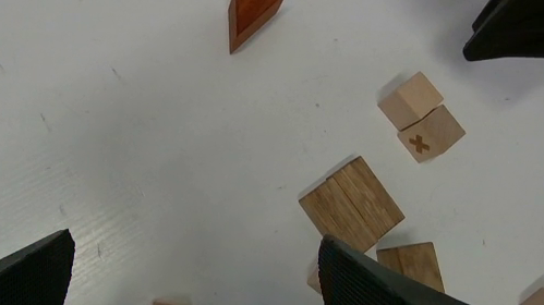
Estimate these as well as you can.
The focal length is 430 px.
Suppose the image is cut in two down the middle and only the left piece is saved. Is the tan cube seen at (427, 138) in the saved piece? No.
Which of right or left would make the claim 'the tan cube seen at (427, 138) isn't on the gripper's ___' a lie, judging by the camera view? Right.
